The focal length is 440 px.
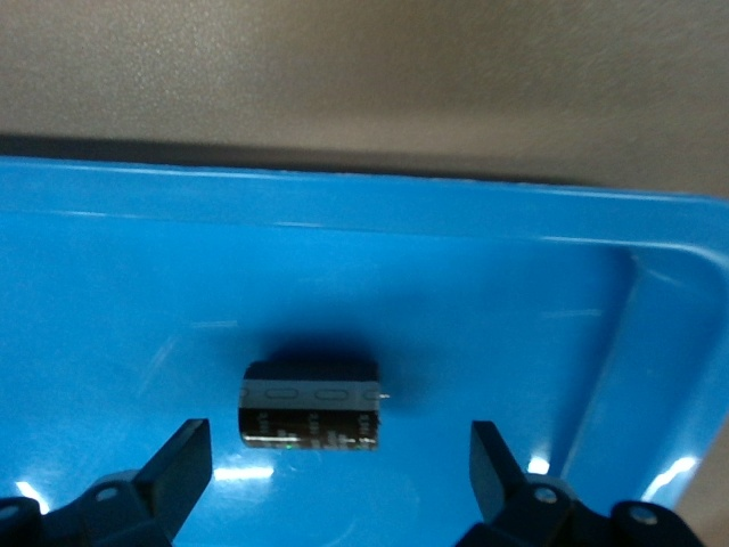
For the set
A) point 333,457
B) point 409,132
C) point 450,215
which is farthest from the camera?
point 333,457

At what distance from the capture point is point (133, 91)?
0.13 m

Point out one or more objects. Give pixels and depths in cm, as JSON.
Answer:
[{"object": "blue tray", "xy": [342, 204], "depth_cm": 10.6}, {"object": "capacitor", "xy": [311, 408], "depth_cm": 14.4}]

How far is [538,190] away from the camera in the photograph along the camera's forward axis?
0.339 ft

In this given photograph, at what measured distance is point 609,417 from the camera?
0.542ft

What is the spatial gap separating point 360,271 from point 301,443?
61mm

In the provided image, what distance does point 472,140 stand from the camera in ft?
0.43

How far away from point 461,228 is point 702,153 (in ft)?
0.27

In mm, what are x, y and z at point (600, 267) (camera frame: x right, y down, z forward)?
(77, -4, 146)

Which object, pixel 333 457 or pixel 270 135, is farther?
pixel 333 457

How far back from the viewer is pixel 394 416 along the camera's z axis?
181mm

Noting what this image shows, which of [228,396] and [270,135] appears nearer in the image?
[270,135]

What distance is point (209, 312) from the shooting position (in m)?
0.16

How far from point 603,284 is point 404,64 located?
0.10 meters

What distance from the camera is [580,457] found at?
183mm

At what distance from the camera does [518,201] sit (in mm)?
105

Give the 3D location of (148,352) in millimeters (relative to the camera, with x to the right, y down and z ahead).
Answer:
(-84, 28, 168)

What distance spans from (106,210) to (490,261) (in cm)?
11.2
